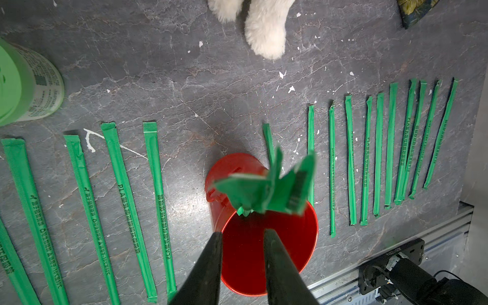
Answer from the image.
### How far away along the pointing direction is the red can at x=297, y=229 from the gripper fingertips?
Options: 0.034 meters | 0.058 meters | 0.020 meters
0.058 meters

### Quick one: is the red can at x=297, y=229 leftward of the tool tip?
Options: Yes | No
No

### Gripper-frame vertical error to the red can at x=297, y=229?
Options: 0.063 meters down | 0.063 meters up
0.063 meters down

